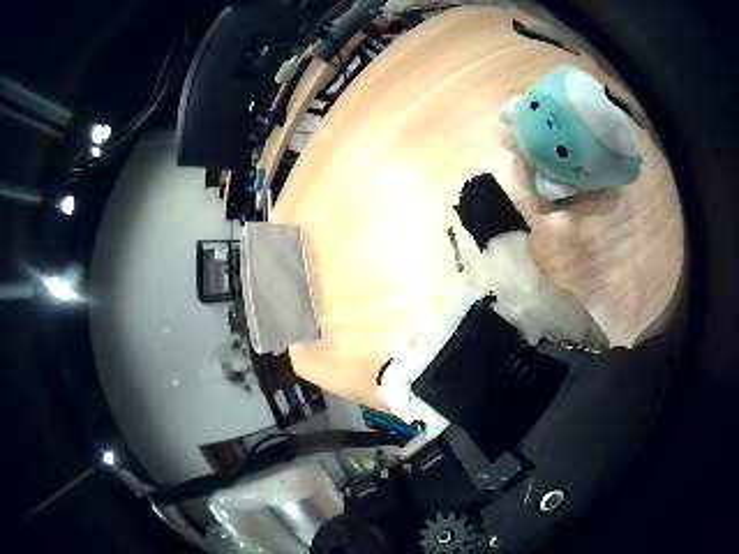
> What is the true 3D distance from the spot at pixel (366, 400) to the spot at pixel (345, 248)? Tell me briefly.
~33.1 cm
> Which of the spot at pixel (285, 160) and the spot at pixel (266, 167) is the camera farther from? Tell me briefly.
The spot at pixel (285, 160) lies farther out.
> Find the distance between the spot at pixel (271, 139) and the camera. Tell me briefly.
62.4 cm or so.
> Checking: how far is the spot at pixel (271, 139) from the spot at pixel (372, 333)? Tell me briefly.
The distance is about 93.3 cm.
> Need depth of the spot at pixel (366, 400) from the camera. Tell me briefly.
About 32.8 cm from the camera.
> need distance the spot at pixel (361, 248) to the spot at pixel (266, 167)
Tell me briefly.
roughly 69.7 cm
